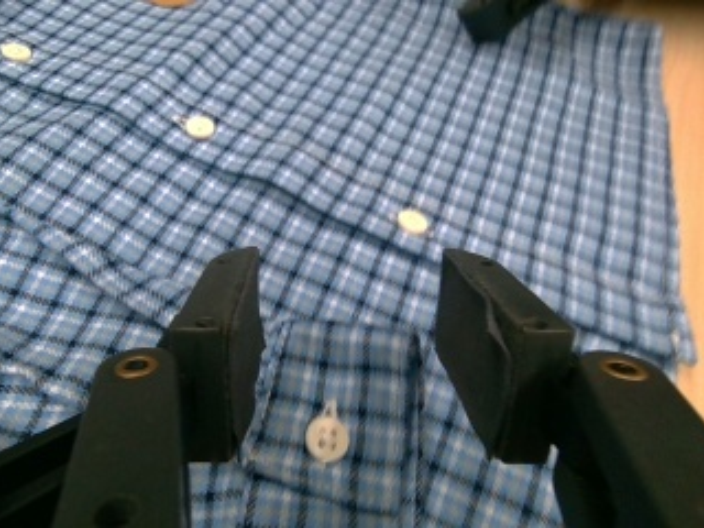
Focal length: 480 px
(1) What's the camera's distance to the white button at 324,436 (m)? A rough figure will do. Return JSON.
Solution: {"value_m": 0.12}
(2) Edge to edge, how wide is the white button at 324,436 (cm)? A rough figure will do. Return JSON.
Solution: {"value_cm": 1}
